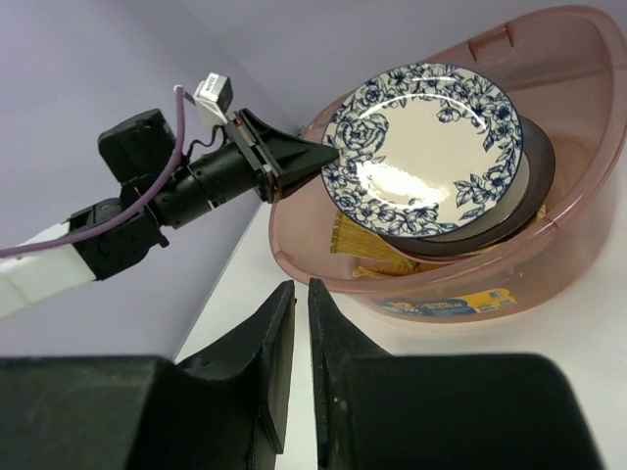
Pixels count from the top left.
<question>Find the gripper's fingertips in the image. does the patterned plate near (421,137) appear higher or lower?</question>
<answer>Higher.</answer>
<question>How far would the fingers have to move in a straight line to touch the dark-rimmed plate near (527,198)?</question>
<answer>34.5 centimeters.</answer>
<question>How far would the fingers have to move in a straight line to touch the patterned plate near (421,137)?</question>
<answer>28.8 centimeters.</answer>
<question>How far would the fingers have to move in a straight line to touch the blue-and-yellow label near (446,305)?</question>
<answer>28.9 centimeters.</answer>
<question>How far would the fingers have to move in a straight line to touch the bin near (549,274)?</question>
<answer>31.7 centimeters.</answer>
